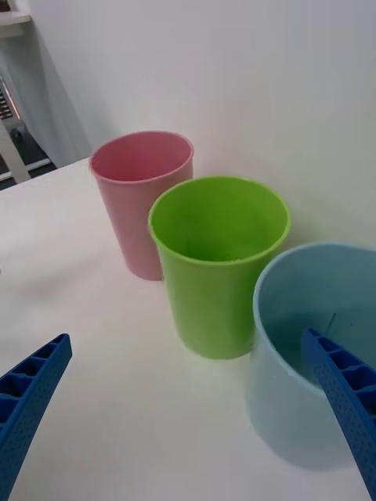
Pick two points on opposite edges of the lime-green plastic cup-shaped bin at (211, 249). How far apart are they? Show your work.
Actual size ≈ 25.3 cm
Edges: (181, 339), (233, 177)
Size in the image = √((233 - 181)² + (339 - 177)²) = 170 px
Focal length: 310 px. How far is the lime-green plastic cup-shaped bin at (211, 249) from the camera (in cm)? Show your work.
Depth = focal length × actual size / size in the image = 310 × 25.3 / 170 = 46.1 cm
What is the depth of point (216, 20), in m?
0.451
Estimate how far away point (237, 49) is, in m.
0.443
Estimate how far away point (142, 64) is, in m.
0.678
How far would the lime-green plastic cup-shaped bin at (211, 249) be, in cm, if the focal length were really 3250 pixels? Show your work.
Depth = focal length × actual size / size in the image = 3250 × 25.3 / 170 = 483.7 cm
